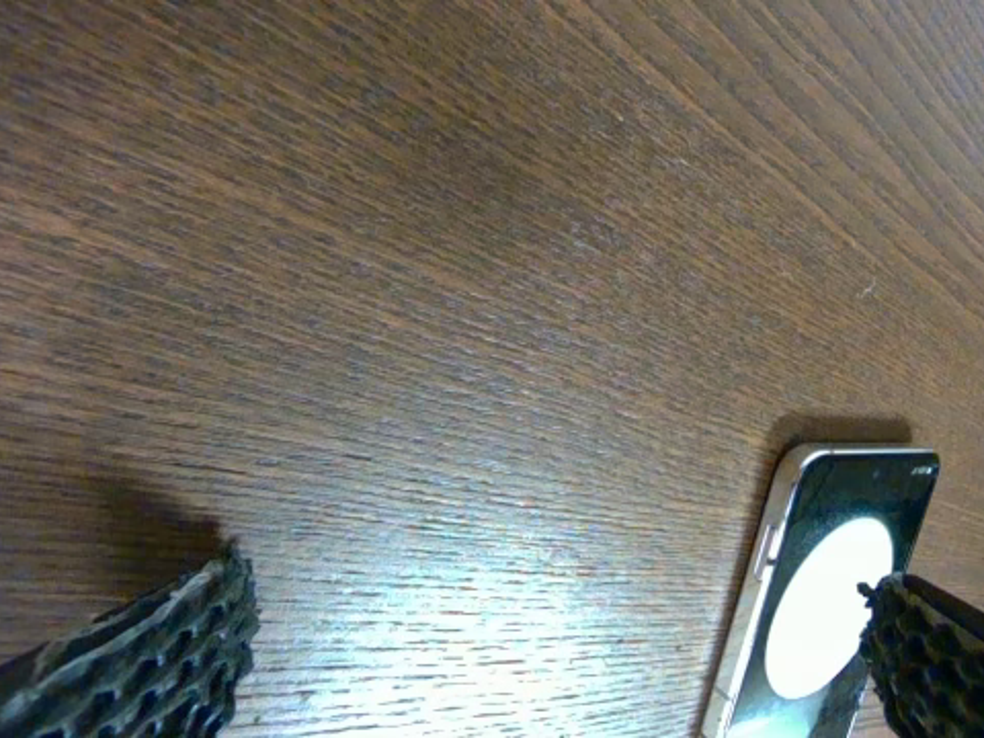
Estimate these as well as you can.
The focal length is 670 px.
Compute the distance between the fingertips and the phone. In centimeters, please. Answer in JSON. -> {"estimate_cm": 12.2}
